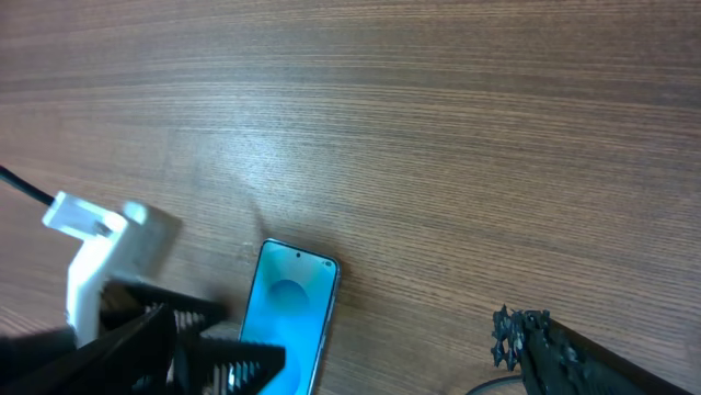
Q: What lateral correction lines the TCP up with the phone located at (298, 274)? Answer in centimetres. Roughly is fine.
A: Left 4 cm
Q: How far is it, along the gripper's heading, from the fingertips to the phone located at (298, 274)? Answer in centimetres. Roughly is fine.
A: Roughly 15 cm
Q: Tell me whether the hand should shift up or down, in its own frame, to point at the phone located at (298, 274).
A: Down
